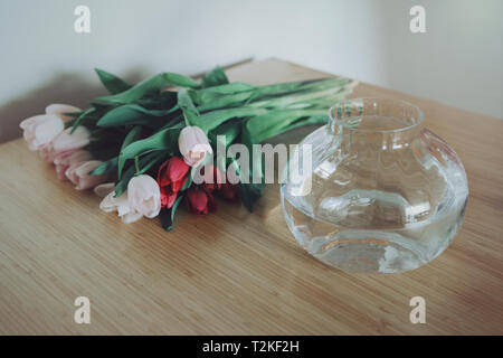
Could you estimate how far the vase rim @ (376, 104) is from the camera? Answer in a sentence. The camera is separated from the vase rim @ (376, 104) by 72.8 cm.
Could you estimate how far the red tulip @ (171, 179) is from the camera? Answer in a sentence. The camera is separated from the red tulip @ (171, 179) by 73.8 cm.
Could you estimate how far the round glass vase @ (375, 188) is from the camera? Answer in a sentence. The camera is separated from the round glass vase @ (375, 188) by 70.1 cm.
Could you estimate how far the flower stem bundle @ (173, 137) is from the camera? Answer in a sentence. The camera is separated from the flower stem bundle @ (173, 137) by 75.9 cm.
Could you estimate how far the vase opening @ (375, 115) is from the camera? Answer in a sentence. The camera is separated from the vase opening @ (375, 115) by 73.2 cm.
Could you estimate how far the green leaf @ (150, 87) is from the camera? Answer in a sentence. The camera is separated from the green leaf @ (150, 87) by 86.8 cm.
